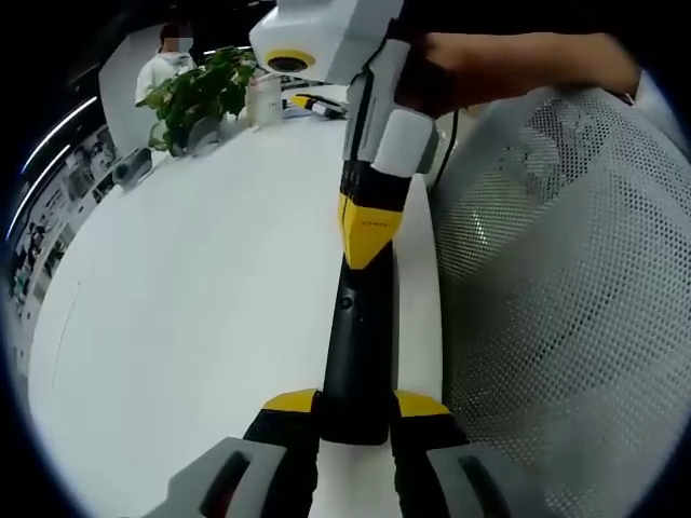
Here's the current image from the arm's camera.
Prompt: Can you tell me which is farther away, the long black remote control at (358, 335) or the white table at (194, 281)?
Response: the white table

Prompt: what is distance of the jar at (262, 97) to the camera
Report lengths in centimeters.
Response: 37.8 centimetres or so.

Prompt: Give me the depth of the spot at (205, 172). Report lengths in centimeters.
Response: I'd estimate 31.1 centimetres.

